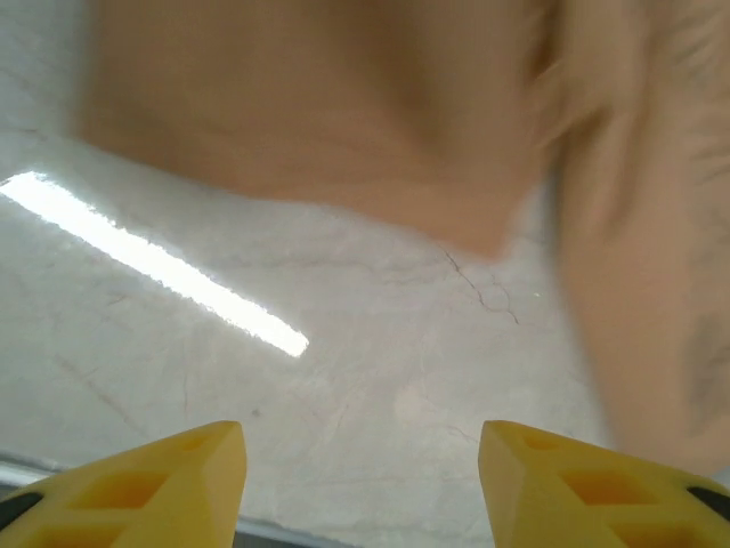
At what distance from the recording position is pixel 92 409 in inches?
5.89

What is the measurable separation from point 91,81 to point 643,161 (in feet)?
0.639

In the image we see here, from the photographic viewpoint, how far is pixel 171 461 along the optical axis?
0.072 meters

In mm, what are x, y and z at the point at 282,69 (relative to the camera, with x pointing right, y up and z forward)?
(-20, 54, 117)

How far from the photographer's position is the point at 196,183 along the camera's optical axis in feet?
0.407

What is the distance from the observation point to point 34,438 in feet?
0.485

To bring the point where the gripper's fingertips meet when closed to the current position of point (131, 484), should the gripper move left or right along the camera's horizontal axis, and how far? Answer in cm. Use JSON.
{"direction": "left", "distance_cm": 3.7}

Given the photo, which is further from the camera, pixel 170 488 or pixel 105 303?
pixel 105 303

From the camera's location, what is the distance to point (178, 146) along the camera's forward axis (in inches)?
4.60

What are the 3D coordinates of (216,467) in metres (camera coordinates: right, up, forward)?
(-0.025, -0.033, 0.077)

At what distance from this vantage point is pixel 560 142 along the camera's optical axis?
0.161 m

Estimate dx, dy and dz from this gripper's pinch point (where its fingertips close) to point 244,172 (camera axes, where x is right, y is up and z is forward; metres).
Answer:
(-0.033, 0.064, 0.034)

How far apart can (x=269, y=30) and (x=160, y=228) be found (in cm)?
6.1

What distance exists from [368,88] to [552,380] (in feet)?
0.610

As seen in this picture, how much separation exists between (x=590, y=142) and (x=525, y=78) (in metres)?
0.042

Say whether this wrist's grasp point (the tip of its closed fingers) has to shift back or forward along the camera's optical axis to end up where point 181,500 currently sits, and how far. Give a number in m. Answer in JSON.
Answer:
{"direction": "back", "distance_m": 0.030}

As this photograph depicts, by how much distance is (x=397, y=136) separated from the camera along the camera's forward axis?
0.138 metres

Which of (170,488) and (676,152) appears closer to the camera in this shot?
(170,488)

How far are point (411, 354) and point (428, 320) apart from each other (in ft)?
0.058

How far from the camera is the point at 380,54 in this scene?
0.124 meters

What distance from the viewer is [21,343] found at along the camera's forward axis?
0.427 feet

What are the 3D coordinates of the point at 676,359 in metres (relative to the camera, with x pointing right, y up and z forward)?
(0.199, -0.052, 0.276)

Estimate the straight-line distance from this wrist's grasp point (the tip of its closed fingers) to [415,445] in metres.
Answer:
0.145

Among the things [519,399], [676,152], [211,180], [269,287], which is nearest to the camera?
[211,180]

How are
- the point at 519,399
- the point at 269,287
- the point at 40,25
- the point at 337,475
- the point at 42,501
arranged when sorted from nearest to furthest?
the point at 42,501, the point at 40,25, the point at 269,287, the point at 337,475, the point at 519,399

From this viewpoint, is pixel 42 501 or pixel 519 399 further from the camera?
pixel 519 399

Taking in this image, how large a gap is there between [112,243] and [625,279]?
219 mm
